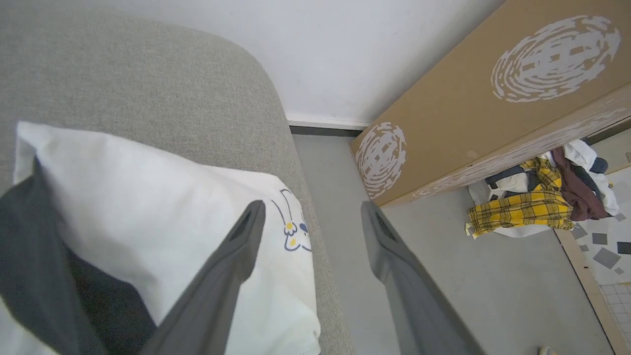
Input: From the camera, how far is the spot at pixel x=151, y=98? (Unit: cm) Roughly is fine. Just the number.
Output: 22
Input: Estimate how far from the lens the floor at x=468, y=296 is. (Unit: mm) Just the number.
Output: 808
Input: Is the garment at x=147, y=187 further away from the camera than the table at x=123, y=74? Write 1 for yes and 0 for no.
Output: 0
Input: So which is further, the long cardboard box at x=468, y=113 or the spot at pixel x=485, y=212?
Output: spot at pixel x=485, y=212
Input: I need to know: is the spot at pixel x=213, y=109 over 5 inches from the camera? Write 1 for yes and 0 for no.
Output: 1
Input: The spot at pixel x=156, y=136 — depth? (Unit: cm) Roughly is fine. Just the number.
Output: 21
